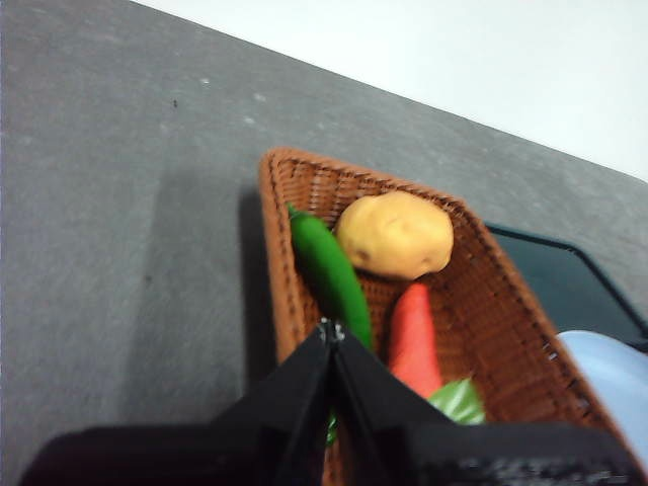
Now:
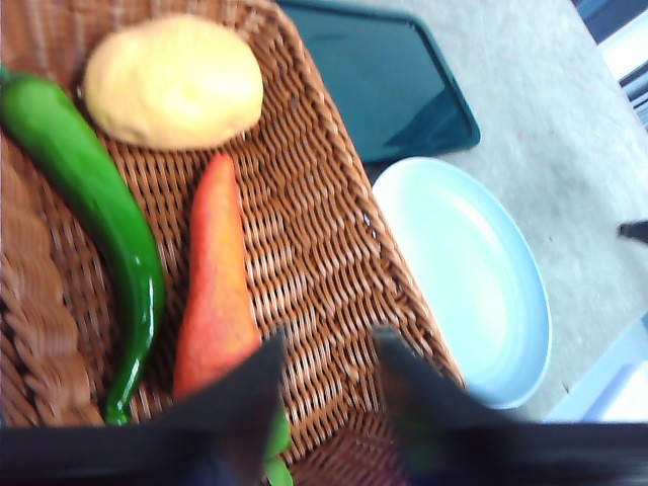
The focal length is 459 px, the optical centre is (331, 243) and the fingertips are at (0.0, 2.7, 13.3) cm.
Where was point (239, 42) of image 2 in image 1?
[438, 211]
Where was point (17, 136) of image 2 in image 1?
[296, 243]
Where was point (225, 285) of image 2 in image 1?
[419, 353]
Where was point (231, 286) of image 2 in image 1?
[423, 354]
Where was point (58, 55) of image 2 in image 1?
[320, 214]
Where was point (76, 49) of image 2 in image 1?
[331, 212]
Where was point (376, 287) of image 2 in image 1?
[559, 403]
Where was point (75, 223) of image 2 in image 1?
[314, 305]
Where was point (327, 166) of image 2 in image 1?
[505, 301]
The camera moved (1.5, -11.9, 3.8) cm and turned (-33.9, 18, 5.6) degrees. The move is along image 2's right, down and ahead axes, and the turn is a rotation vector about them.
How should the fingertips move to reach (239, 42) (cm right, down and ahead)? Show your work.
In image 1: (438, 211)
Lens distortion: small
With the camera's turn undone = (438, 211) rotated by (33.9, -18, -5.6) degrees = (275, -117)
Disparity in y = -117 - 42 = -159 px
Pixels from centre = -117 - 243 = -360 px
Depth = (focal length * move down - pixels from centre * move ahead) / disparity = (459 * (-11.9) - (-360) * 3.8) / (-159) = (-5462.1 - (-1368)) / (-159) = -4094.1 / (-159) = 25.7 cm
Right of the camera = (x - centre x) * depth / focal length = (239 - 331) * 25.7 / 459 = -5.2 cm
Down from the camera = (y - centre y) * depth / focal length = (42 - 243) * 25.7 / 459 = -11.3 cm
Offset = (right, down, depth) - fingertips = (-5.2, -11.3, 25.7) - (0.0, 2.7, 13.3) = (-5.2, -14.0, 12.4) cm
Between the fingers? no
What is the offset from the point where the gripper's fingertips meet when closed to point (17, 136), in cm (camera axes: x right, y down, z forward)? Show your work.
In image 1: (296, 243)
Lens distortion: small
With the camera's turn undone = (296, 243) rotated by (33.9, -18, -5.6) degrees = (96, -69)
Disparity in y = -69 - 136 = -205 px
Pixels from centre = -69 - 243 = -312 px
Depth = (focal length * move down - pixels from centre * move ahead) / disparity = (459 * (-11.9) - (-312) * 3.8) / (-205) = (-5462.1 - (-1185.6)) / (-205) = -4276.5 / (-205) = 20.9 cm
Right of the camera = (x - centre x) * depth / focal length = (17 - 331) * 20.9 / 459 = -14.3 cm
Down from the camera = (y - centre y) * depth / focal length = (136 - 243) * 20.9 / 459 = -4.9 cm
Offset = (right, down, depth) - fingertips = (-14.3, -4.9, 20.9) - (0.0, 2.7, 13.3) = (-14.3, -7.6, 7.6) cm
Between the fingers? no
